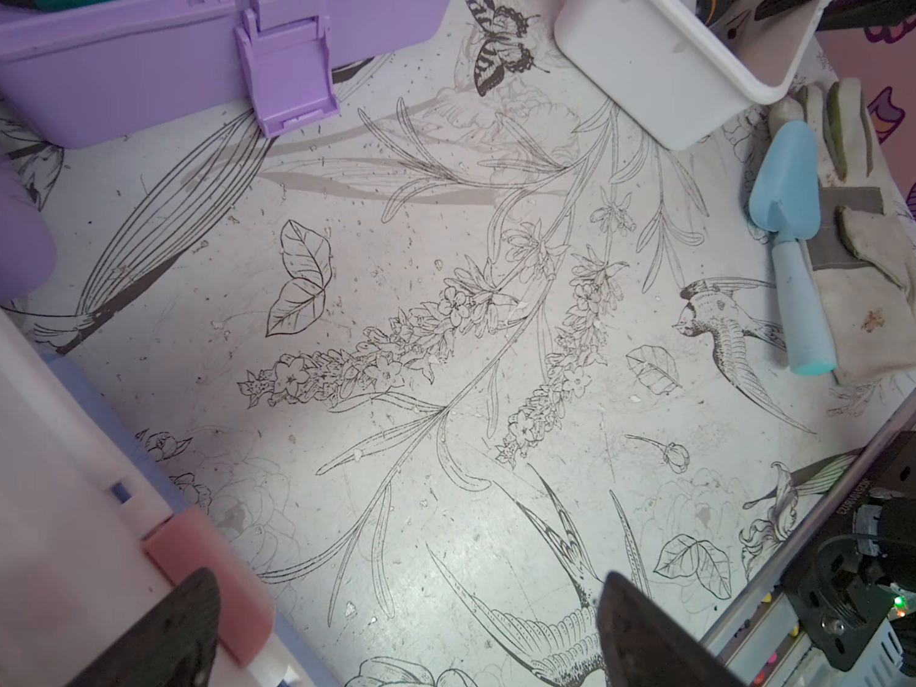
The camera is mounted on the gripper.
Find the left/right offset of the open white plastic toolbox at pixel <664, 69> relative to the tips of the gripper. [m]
0.176 metres to the right

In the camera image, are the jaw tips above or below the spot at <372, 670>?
above

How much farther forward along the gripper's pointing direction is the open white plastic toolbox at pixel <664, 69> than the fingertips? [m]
0.280 metres

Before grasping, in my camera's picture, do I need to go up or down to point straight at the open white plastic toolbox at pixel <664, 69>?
up

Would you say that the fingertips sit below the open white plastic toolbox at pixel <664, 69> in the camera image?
yes

